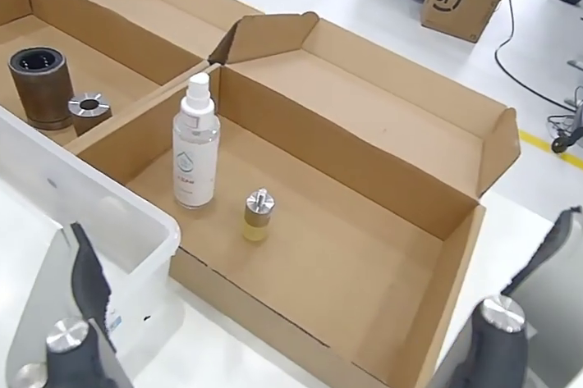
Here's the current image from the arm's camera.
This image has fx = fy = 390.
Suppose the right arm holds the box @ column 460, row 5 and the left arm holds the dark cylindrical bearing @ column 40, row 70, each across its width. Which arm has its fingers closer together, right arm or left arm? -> left arm
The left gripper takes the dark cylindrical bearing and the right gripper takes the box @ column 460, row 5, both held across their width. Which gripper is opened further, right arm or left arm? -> right arm
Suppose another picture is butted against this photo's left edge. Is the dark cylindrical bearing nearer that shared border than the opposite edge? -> yes
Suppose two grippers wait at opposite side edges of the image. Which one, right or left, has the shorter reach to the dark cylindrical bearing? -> left
